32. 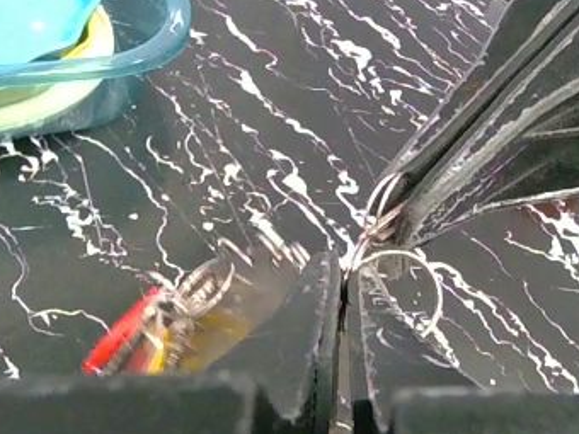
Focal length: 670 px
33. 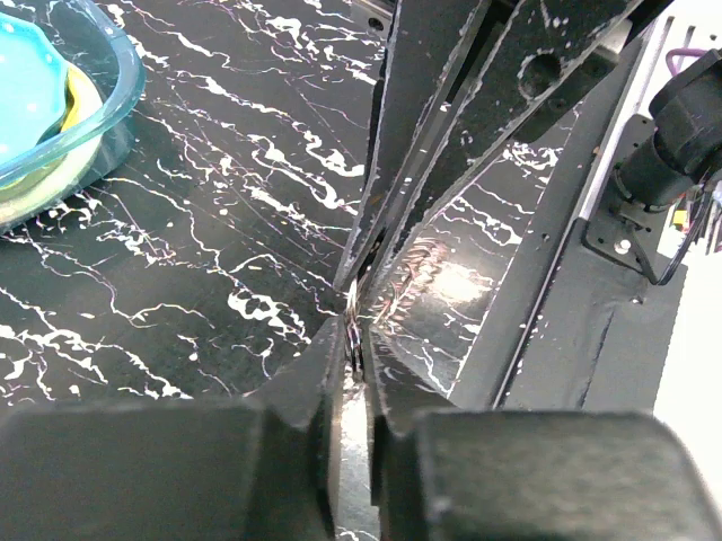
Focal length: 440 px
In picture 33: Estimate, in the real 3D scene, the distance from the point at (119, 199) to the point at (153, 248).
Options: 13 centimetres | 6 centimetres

6 centimetres

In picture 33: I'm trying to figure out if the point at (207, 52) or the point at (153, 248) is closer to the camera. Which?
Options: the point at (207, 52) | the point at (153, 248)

the point at (153, 248)

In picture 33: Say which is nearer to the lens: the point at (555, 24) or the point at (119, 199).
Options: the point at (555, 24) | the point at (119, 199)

the point at (555, 24)

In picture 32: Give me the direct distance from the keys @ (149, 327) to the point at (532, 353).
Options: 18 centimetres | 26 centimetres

26 centimetres

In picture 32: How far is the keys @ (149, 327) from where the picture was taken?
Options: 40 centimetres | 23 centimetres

40 centimetres

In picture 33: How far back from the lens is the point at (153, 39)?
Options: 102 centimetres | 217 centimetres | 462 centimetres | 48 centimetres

48 centimetres

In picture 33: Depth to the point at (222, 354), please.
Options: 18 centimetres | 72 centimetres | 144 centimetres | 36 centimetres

36 centimetres

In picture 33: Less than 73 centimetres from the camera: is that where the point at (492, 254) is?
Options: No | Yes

Yes

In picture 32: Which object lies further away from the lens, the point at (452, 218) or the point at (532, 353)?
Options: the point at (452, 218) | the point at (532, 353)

the point at (532, 353)

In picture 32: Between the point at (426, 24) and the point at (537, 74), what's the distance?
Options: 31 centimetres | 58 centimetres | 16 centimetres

58 centimetres

